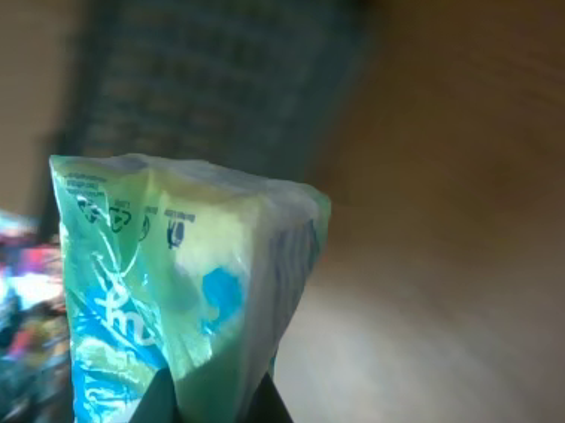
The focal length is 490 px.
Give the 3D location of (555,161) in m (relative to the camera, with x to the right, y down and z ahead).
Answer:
(0.160, -0.030, 0.316)

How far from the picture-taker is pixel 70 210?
0.101 m

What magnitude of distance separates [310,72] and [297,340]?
0.279 m

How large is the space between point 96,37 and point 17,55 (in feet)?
1.003

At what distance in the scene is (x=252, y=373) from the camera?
76 millimetres

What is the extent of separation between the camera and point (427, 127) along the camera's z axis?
1.386 feet

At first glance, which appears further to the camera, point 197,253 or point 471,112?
point 471,112

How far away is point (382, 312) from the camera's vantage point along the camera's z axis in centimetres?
40.7

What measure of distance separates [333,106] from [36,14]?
1.410 feet

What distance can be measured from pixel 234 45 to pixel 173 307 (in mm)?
428

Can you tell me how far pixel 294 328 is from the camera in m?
0.515

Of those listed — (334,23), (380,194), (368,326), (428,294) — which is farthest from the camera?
(334,23)

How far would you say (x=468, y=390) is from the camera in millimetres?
320

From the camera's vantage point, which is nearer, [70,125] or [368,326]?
[368,326]

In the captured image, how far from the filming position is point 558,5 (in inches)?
13.59

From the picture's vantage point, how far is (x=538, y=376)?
28.7cm

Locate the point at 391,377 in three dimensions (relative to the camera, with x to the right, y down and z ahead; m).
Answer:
(0.080, 0.125, 0.379)

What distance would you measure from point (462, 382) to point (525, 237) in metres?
0.098

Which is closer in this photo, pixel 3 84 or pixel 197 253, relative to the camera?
pixel 197 253

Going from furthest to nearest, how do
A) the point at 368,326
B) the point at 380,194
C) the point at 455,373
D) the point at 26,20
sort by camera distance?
the point at 26,20 > the point at 380,194 > the point at 368,326 > the point at 455,373

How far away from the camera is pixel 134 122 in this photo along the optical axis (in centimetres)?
47.3

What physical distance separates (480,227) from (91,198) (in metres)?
0.305

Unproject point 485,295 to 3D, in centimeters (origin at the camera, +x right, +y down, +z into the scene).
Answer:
(12.7, 5.4, 33.0)
